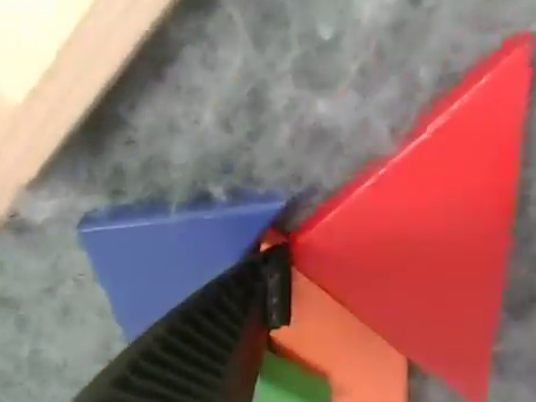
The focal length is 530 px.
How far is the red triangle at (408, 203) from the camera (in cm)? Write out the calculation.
Physical size ~ 3.6 cm
Opposite edges: (340, 192), (513, 220)
Size in the image = sqrt((513 - 340)**2 + (220 - 192)**2) = 175 px
Depth = focal length * physical size / size in the image = 530 * 3.6 / 175 = 10.9 cm
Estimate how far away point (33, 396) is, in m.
0.152
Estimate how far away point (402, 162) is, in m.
0.104
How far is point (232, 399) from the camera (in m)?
0.089
